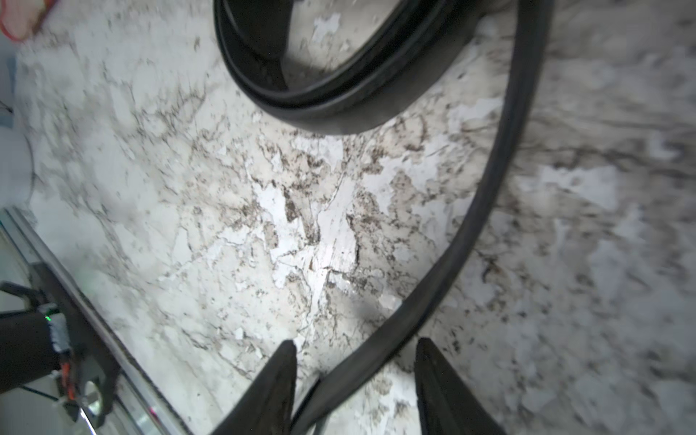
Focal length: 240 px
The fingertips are 24 mm off the table.
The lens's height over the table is 107 mm.
